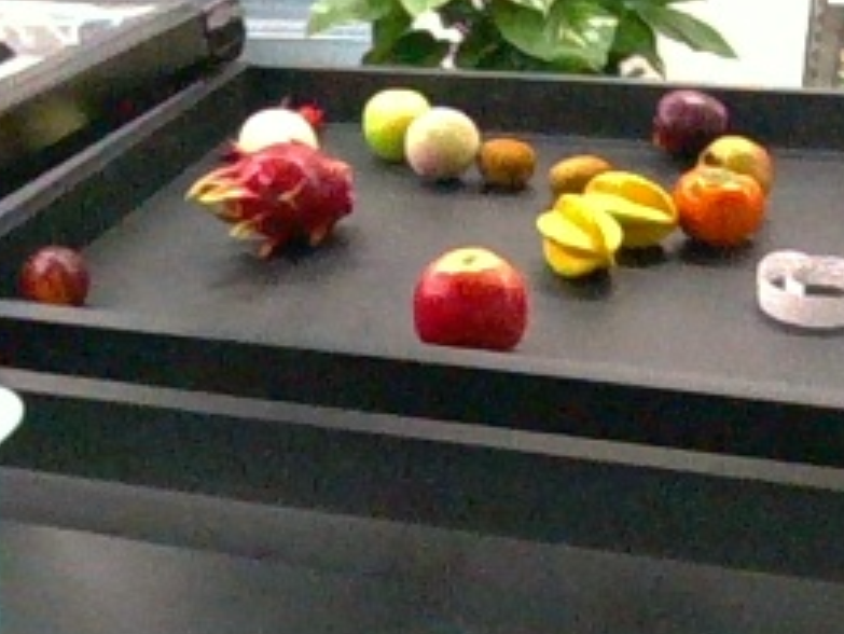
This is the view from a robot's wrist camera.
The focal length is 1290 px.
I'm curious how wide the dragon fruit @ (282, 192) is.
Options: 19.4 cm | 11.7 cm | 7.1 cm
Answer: 11.7 cm
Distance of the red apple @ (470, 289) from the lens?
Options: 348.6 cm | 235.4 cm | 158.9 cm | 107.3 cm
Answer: 107.3 cm
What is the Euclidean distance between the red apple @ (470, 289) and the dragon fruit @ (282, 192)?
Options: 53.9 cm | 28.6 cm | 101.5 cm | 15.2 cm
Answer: 28.6 cm
